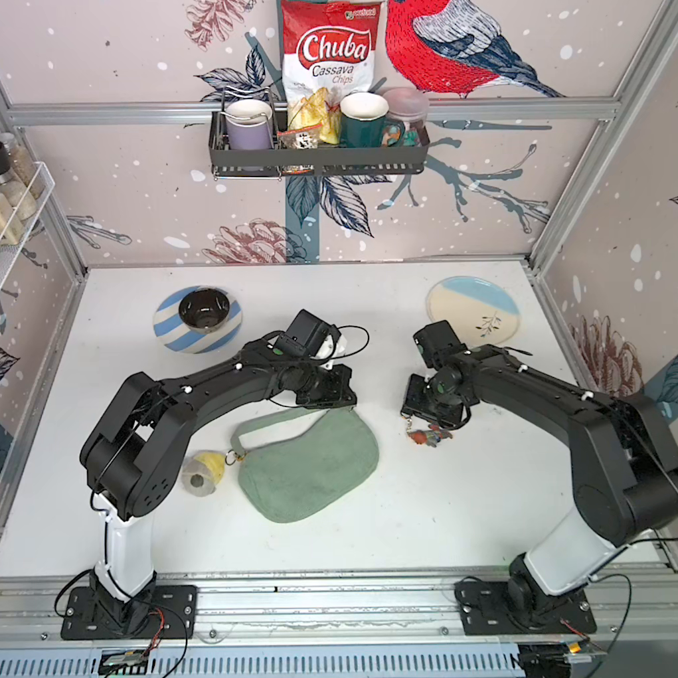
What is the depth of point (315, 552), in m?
0.804
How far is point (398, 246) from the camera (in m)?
1.255
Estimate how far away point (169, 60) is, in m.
0.918
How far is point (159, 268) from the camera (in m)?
1.246
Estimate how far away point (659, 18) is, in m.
0.828
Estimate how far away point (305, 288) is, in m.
1.190
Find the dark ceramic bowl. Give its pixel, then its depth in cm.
(194, 305), 107.4 cm
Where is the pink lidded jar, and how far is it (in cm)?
(408, 107), 85.9 cm
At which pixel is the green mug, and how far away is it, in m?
(366, 120), 0.812 m
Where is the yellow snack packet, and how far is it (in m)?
(321, 107), 0.845 m
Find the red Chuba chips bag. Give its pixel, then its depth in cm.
(331, 45), 79.6 cm
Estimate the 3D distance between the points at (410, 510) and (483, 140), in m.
0.778
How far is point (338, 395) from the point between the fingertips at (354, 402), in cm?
11.3
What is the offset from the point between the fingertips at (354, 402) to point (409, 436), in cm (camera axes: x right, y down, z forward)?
11.1, 7.2, 3.6
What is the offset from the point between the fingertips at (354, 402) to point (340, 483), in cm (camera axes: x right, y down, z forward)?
-2.8, 14.1, -1.9
